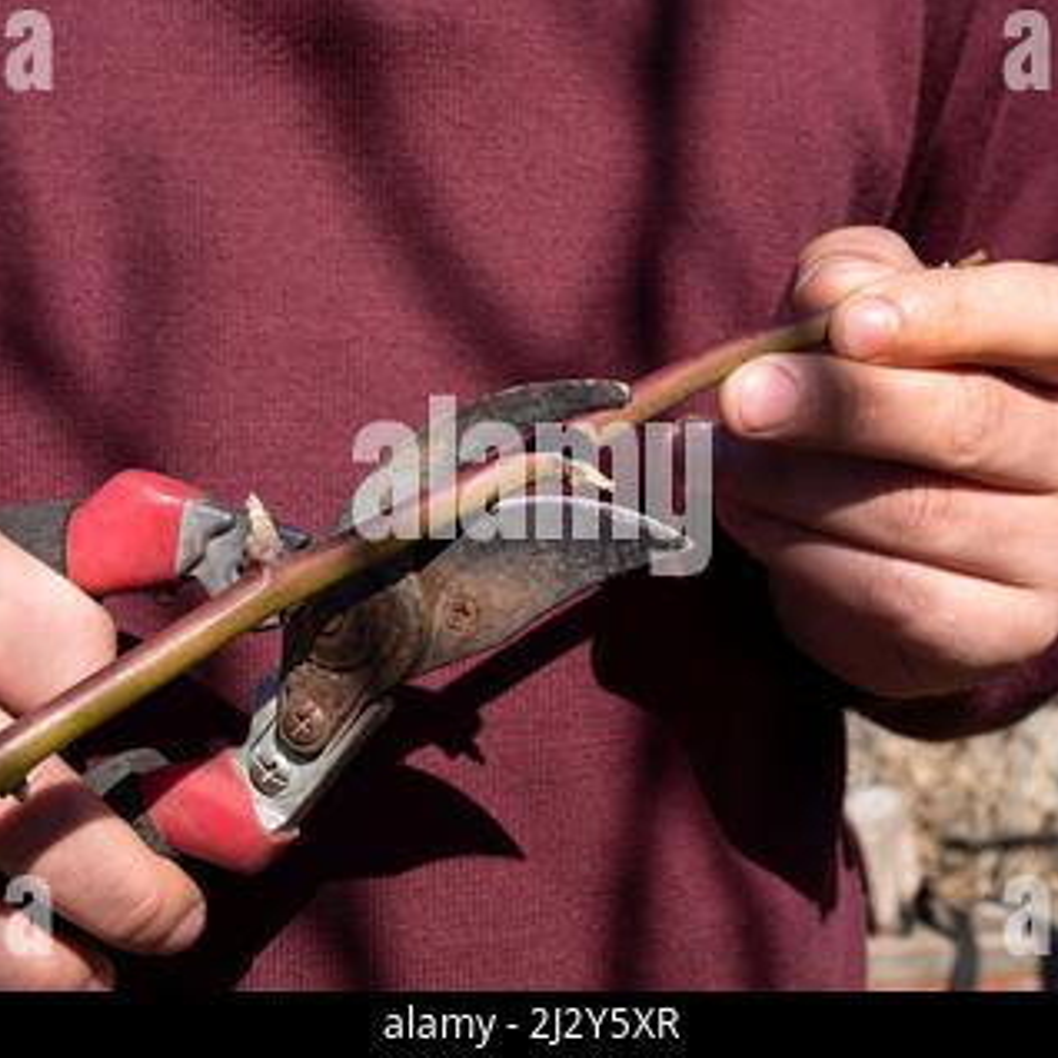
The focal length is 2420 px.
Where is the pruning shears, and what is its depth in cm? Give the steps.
Pixel: (334, 627)
Edges: (88, 773), (627, 507)
Span in pixels = √((627 − 88)² + (773 − 507)²) = 601 px
Real span ≈ 11.8 cm
Distance = focal length × real span / span in pixels = 2420 × 11.8 / 601 = 47.5 cm
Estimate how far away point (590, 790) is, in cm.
54.7
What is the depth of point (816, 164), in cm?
57.9
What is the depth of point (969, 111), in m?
0.630
